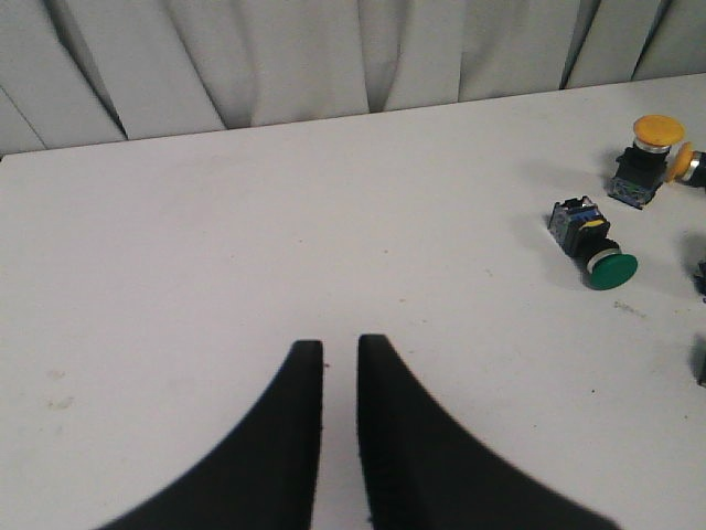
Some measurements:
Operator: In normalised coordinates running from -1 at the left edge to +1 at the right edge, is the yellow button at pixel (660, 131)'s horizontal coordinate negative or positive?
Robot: positive
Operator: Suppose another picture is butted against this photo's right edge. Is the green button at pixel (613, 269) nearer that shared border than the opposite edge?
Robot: yes
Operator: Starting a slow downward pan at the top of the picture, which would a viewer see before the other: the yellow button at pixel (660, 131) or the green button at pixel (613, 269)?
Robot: the yellow button
